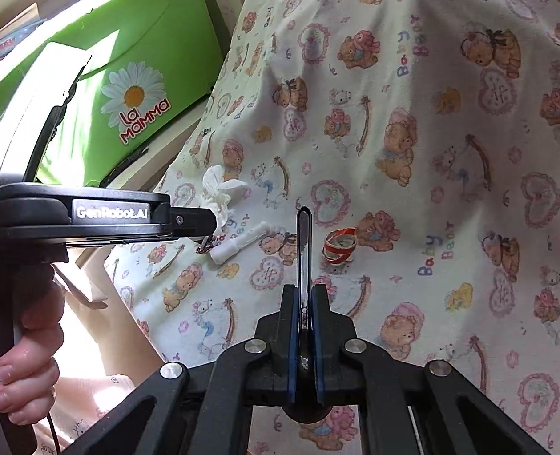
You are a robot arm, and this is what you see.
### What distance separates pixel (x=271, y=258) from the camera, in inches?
8.1

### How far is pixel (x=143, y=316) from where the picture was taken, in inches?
8.3

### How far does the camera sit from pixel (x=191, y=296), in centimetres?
20.9

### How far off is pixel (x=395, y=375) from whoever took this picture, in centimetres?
6.2

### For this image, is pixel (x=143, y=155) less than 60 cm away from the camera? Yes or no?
yes

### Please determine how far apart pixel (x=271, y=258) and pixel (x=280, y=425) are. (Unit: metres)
0.121

